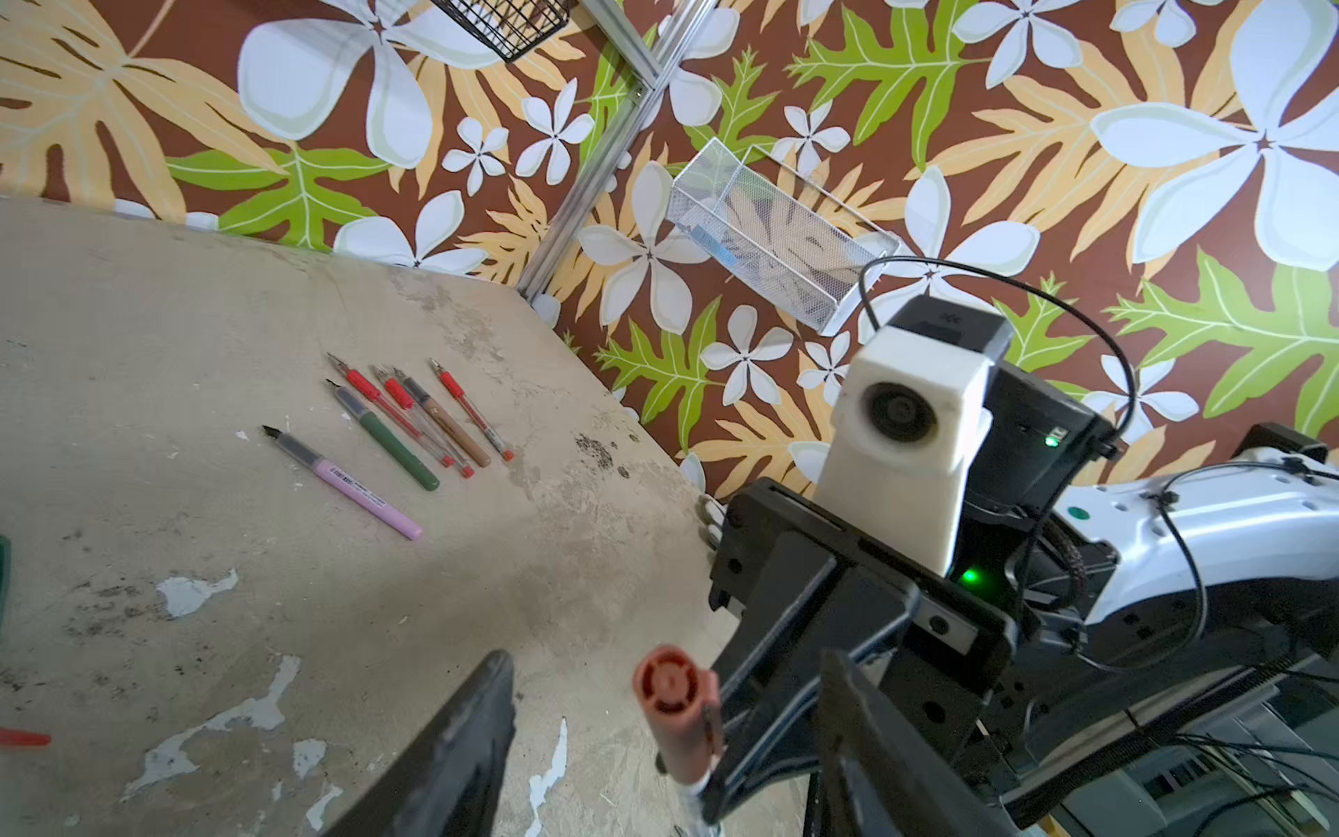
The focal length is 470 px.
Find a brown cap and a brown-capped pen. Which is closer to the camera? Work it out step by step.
Brown cap: pixel (676, 690), depth ≈ 8.2 cm
Brown-capped pen: pixel (425, 399), depth ≈ 44.1 cm
Comparison: 8.2 < 44.1
Answer: brown cap
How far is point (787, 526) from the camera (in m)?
0.174
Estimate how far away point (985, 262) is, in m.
0.591
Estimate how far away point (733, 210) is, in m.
0.714
